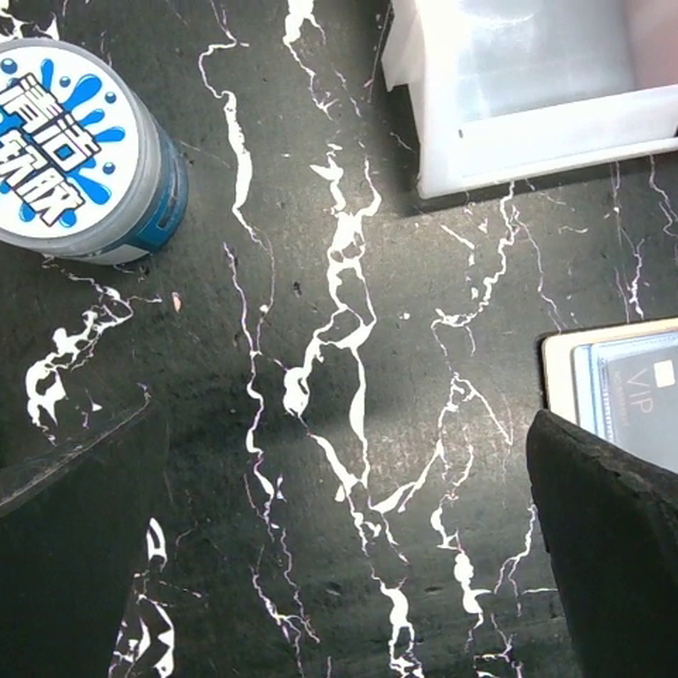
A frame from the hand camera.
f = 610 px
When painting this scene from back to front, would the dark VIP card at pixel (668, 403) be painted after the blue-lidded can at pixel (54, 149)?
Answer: no
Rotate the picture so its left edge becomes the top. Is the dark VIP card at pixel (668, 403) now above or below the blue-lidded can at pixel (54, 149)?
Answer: below
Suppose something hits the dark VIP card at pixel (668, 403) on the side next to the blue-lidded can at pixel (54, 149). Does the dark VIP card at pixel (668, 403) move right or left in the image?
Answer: right
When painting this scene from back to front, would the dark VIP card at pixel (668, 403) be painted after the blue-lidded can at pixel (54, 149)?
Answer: no
